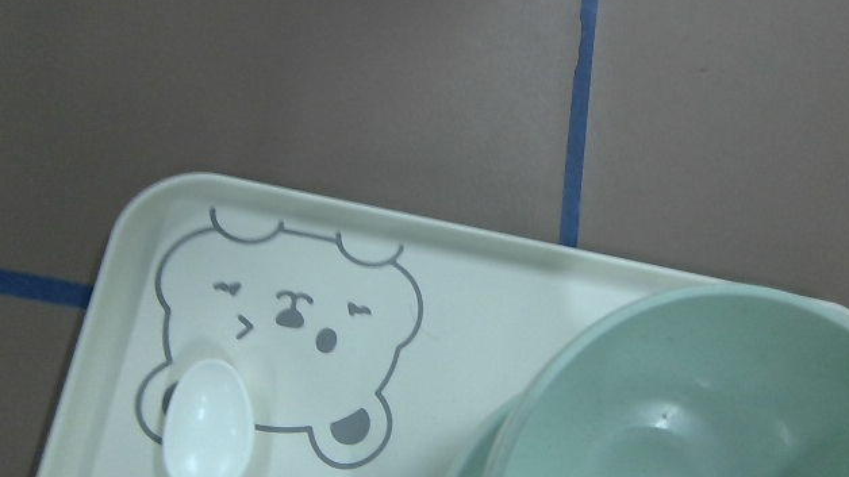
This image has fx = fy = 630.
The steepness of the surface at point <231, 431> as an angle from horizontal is 3°.
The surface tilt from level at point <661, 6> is 0°.
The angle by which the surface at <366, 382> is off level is 1°.
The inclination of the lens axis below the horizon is 71°.
